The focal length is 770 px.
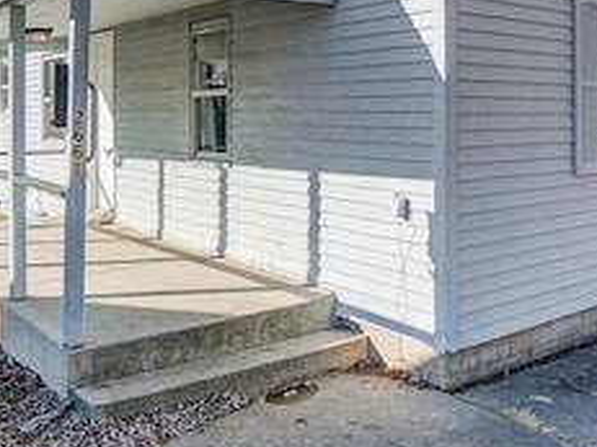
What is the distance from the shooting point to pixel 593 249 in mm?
6131

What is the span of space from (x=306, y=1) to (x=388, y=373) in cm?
276

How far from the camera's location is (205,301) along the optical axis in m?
6.11

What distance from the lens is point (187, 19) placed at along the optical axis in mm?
7656

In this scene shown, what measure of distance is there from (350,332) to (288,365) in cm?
65

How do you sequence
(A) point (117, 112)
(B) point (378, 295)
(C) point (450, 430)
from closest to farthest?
1. (C) point (450, 430)
2. (B) point (378, 295)
3. (A) point (117, 112)

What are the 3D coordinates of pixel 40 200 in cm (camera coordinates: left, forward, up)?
(388, 1293, 44)

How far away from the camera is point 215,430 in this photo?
4.86 m

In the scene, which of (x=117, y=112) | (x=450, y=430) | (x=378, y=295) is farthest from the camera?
(x=117, y=112)

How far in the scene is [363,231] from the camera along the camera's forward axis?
18.9 ft

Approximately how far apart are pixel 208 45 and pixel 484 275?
3664 mm

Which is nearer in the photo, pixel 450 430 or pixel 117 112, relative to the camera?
pixel 450 430

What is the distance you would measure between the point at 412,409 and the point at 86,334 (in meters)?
2.15

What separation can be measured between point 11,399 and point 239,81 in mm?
3010

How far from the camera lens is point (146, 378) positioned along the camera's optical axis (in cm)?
527

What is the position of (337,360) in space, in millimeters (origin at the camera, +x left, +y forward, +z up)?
(-319, 5775, -959)

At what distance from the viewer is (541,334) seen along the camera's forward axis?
585 cm

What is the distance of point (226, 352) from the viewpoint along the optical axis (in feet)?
18.5

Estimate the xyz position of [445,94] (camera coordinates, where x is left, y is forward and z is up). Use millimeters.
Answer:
(-970, 4904, 842)

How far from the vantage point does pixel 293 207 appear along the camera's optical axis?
6.51 m

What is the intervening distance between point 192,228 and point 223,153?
1.02 m

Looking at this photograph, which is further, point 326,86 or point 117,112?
point 117,112

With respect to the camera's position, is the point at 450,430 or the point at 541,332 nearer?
the point at 450,430
